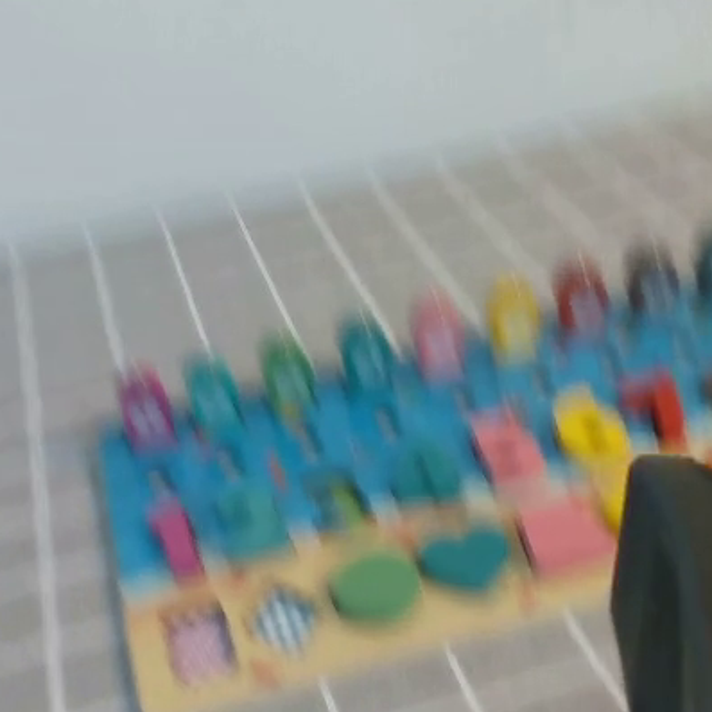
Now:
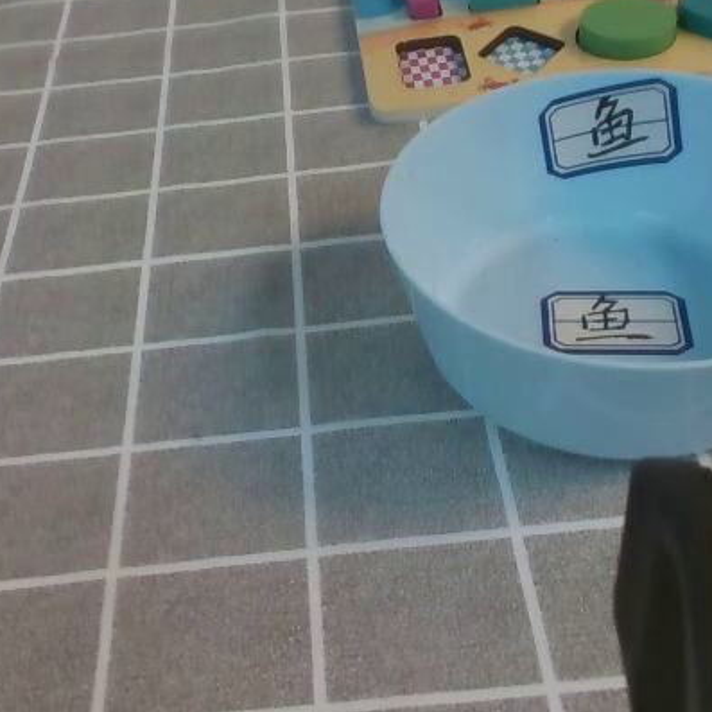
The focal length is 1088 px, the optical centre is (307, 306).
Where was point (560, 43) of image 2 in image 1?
[317, 604]
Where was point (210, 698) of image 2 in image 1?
out of view
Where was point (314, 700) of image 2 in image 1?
out of view
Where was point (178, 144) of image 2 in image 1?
out of view
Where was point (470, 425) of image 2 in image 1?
out of view
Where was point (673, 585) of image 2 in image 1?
on the gripper
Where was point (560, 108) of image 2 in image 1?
out of view
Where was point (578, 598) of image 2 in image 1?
out of view
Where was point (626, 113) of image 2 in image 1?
out of view
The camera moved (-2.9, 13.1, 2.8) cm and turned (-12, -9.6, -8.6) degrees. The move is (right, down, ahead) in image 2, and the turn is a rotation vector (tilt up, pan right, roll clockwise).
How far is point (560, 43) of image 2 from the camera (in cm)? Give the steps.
Same point in image 1: (317, 604)
Lens distortion: small
With the camera's turn undone = (317, 604) rotated by (12, 9.6, 8.6) degrees = (471, 383)
Shift in y = 383 - 43 = 340 px
Pixels from centre = 383 - 306 = 77 px
Depth = (focal length * move down - pixels from centre * move ahead) / shift = (1088 * 13.1 - 77 * 2.8) / 340 = (14252.8 - 215.6) / 340 = 14037.2 / 340 = 41.3 cm
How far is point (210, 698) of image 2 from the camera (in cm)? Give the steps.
Same point in image 1: out of view, so can't triangulate
Depth ≈ 24.7 cm
